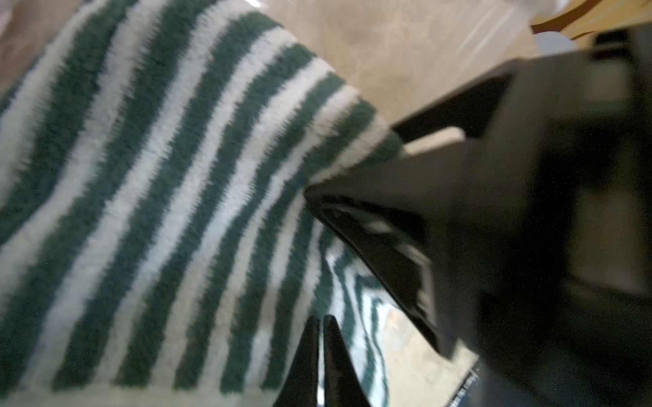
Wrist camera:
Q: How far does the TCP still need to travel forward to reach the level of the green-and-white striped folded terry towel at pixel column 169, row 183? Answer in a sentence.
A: The green-and-white striped folded terry towel at pixel column 169, row 183 is 2.0 cm ahead.
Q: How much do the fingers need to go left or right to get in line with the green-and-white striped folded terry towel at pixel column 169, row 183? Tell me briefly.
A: 6.0 cm left, approximately.
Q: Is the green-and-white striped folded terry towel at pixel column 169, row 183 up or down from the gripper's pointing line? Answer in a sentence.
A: For pointing at the green-and-white striped folded terry towel at pixel column 169, row 183, the required vertical shift in the gripper frame is up.
